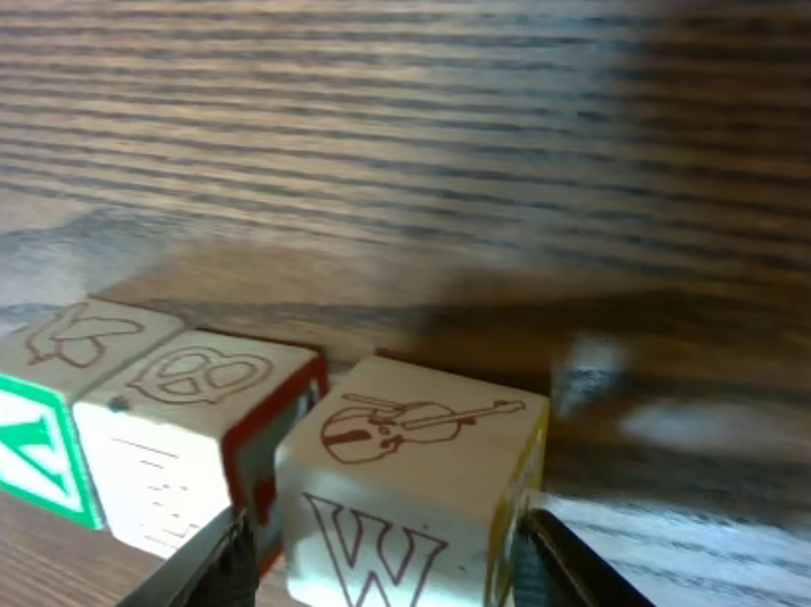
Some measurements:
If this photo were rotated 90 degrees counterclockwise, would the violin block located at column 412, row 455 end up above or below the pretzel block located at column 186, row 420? above
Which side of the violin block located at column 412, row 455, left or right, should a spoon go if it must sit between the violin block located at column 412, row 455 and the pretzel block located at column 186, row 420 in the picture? left
